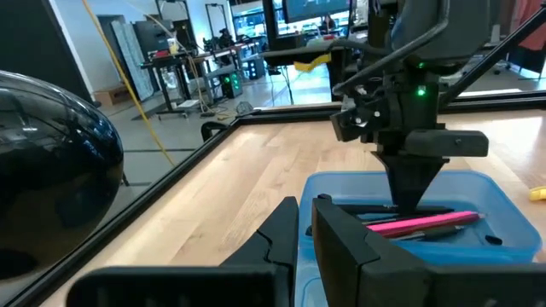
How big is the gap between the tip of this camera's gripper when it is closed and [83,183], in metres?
0.143

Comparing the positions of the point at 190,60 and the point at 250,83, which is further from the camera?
the point at 250,83

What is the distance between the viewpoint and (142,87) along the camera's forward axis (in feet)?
15.812

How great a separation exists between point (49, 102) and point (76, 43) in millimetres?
5545

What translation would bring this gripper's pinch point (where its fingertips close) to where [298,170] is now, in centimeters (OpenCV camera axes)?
(3.1, 0.6, 38.7)

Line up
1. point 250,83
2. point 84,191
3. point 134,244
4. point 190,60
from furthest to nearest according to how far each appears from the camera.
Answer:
point 250,83, point 190,60, point 134,244, point 84,191

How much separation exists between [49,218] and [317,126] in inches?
23.49

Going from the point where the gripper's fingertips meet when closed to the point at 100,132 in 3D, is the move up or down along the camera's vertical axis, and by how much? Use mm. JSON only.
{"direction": "up", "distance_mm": 36}

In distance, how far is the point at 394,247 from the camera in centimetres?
6.6

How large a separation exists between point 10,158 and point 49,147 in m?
0.018

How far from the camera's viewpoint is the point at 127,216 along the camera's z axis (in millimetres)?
426

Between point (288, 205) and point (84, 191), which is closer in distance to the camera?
point (288, 205)

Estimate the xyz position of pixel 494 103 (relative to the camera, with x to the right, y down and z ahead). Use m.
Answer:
(0.482, -0.117, 0.601)

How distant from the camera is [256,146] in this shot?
0.637 m

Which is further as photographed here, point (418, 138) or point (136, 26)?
point (136, 26)

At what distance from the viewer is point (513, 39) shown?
0.542 meters

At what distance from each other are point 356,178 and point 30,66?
2402 mm

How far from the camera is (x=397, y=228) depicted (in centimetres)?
30.3

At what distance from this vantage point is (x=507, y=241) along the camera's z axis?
271 mm

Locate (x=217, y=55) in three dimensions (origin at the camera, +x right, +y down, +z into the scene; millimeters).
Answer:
(-943, -1676, 4541)

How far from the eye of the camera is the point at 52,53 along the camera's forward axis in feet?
6.478

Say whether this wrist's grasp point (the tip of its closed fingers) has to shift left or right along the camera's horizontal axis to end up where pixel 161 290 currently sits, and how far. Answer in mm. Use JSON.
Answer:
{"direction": "left", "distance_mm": 25}

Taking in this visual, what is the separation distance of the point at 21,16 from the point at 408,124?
100.16 inches

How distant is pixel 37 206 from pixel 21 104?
61 mm

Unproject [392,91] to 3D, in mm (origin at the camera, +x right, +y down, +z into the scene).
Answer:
(119, -66, 279)

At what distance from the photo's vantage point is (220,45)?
467.3 cm

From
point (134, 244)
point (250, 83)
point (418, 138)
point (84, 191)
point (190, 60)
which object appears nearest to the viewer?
point (84, 191)
